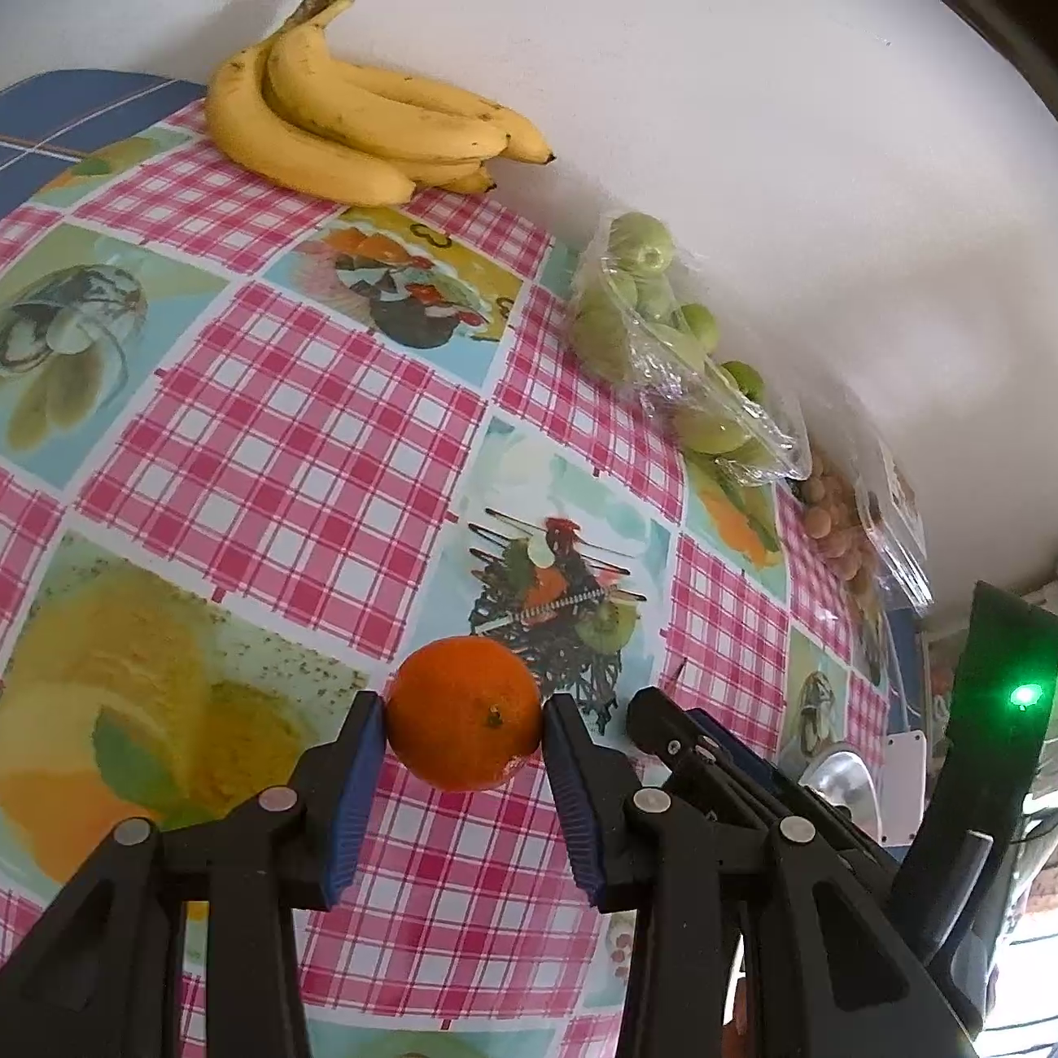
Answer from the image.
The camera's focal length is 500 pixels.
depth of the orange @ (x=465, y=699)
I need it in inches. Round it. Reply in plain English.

4 inches.

